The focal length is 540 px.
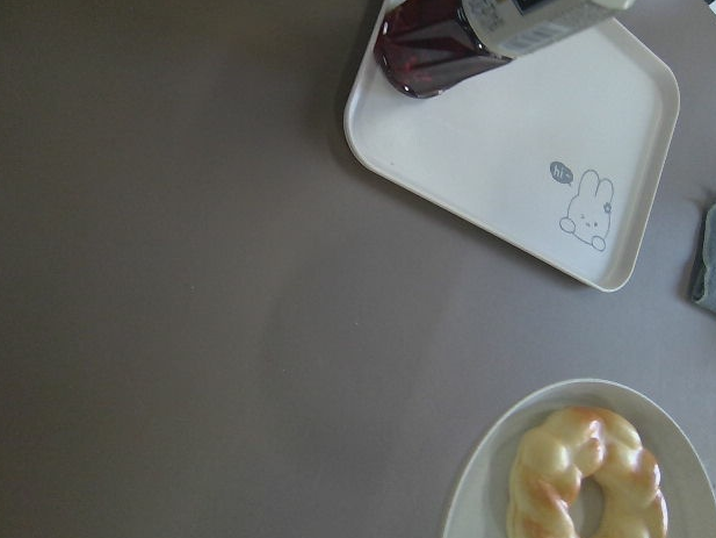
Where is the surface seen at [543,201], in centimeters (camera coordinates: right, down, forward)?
(15.7, -5.7, 45.7)

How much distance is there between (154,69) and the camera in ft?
1.051

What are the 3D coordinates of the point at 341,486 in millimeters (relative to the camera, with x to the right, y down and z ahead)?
(-12, 156, 387)

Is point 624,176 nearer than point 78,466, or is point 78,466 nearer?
point 78,466

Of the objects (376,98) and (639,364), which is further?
(639,364)

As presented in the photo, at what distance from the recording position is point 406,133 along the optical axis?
0.396m

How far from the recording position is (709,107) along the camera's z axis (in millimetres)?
548

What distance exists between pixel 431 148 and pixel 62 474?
32.1 centimetres

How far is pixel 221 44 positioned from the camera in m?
0.336

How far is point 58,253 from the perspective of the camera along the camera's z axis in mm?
303

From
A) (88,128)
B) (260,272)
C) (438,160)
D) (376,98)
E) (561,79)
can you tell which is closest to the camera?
(88,128)

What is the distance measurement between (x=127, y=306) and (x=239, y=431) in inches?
4.27

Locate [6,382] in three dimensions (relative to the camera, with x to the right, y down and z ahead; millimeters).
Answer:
(-193, 62, 295)

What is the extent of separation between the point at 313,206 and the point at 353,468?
0.626 ft

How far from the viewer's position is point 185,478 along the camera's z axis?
1.112 ft

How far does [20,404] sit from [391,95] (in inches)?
12.01

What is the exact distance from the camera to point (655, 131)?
1.685 feet

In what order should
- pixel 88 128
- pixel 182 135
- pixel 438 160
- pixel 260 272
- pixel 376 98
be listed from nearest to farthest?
pixel 88 128 < pixel 182 135 < pixel 260 272 < pixel 376 98 < pixel 438 160

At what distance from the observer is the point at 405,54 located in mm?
355

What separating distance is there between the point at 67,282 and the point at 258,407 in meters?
0.139

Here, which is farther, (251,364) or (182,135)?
(251,364)

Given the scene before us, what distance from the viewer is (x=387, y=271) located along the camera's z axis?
15.57 inches

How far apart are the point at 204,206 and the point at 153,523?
19.8 cm
